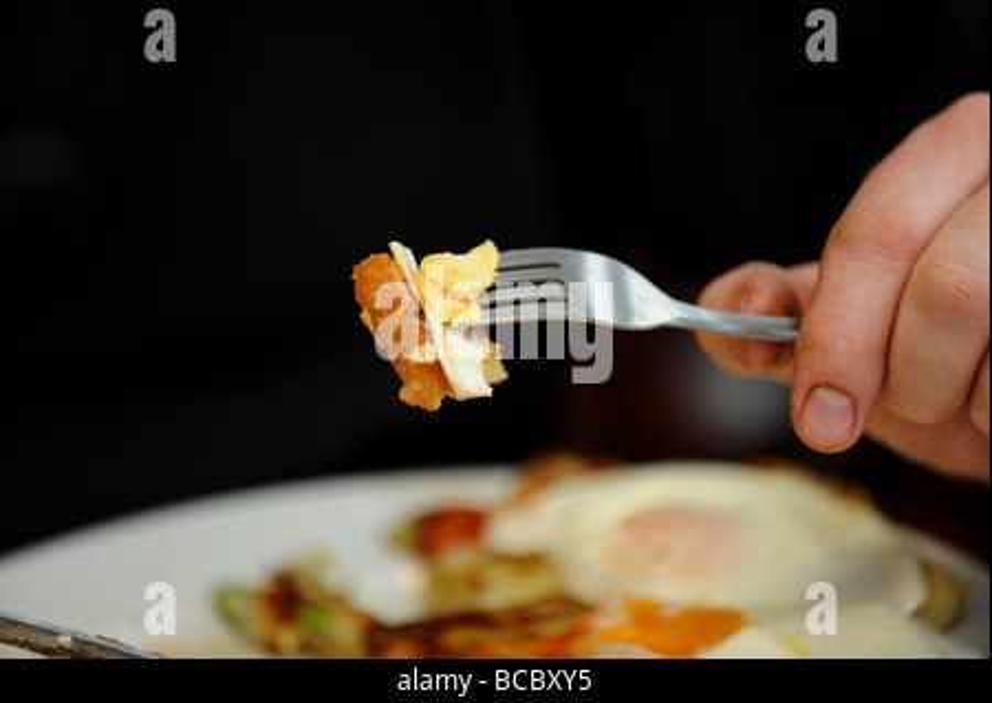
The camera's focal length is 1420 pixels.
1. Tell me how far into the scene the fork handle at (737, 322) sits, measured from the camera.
Close to 32.5 cm.
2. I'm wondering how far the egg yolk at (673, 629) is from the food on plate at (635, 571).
roughly 6.6 cm
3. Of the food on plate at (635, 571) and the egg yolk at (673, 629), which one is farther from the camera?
The food on plate, by depth.
